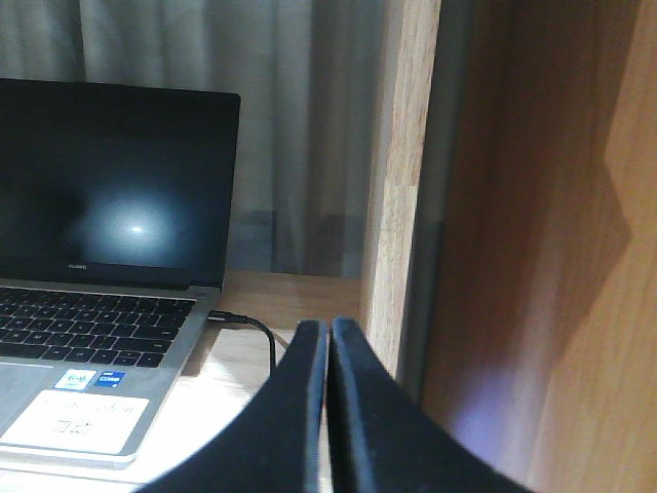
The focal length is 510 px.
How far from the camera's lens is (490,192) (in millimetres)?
526

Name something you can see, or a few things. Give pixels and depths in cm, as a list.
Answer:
- grey curtain [297, 103]: 62.7 cm

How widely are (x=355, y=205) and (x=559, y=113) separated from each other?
32.5 cm

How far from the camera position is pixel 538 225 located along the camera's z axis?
396 mm

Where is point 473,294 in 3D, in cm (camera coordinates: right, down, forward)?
(16.2, 7.2, 56.4)

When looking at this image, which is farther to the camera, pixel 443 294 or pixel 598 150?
pixel 443 294

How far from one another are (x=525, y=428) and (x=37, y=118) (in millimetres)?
576

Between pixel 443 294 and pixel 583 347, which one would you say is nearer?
pixel 583 347

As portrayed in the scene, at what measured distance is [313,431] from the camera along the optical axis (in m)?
0.073

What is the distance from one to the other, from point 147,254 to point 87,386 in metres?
0.180

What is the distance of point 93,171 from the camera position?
21.68 inches

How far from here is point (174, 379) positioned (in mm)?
404

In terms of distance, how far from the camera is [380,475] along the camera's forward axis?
0.201ft

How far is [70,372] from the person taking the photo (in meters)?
0.402

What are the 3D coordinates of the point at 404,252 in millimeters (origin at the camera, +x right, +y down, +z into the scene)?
(41, 12, 267)

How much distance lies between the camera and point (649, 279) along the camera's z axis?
0.885 ft

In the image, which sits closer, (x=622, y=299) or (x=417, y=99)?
(x=417, y=99)

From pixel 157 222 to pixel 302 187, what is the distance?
0.192m
